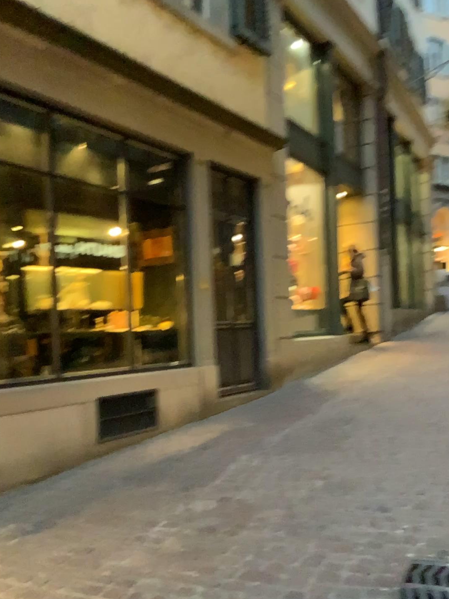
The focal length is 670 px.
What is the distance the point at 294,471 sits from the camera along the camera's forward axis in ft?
13.8

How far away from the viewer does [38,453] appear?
4454 mm

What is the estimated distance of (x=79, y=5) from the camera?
4.86 meters

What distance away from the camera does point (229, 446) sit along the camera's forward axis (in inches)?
191

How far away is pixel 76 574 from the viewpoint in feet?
9.48

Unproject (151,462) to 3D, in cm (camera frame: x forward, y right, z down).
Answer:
(458, -50, 112)

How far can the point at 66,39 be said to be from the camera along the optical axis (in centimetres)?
471

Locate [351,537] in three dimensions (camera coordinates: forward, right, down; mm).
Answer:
(3120, 602, 1130)

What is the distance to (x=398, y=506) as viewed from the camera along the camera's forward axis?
3.47 metres

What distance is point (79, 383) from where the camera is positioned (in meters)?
4.84

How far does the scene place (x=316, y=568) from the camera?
9.23ft

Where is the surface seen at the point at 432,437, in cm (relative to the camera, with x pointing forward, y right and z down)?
(468, 148, 98)
